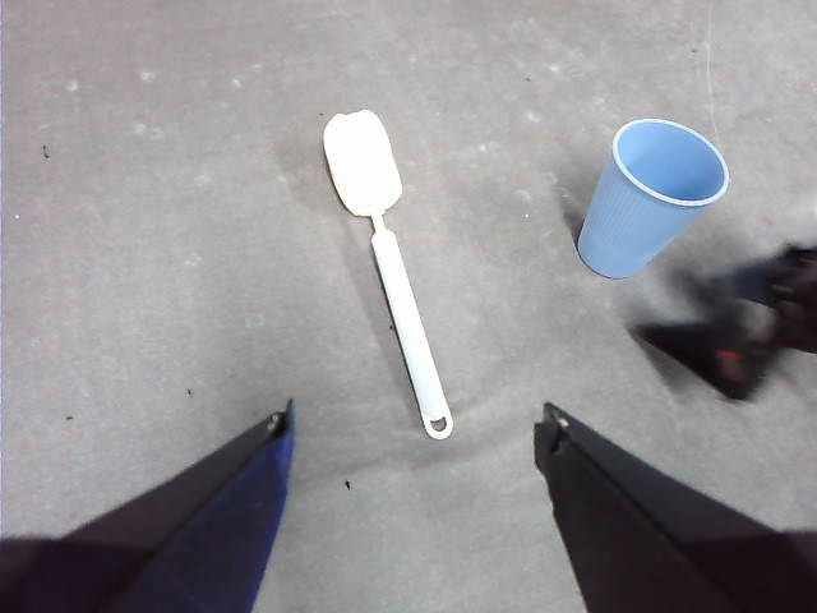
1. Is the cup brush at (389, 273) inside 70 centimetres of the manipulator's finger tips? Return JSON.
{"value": true}
